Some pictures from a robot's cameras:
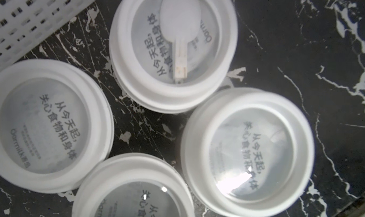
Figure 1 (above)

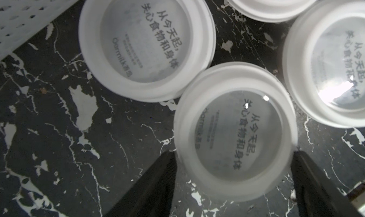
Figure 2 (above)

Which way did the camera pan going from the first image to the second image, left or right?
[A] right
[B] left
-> B
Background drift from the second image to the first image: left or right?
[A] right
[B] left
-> B
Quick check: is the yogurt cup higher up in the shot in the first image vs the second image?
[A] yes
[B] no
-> B
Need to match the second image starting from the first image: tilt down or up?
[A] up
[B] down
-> B
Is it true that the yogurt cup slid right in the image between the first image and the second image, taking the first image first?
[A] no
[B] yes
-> B
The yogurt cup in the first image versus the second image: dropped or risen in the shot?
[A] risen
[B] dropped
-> B
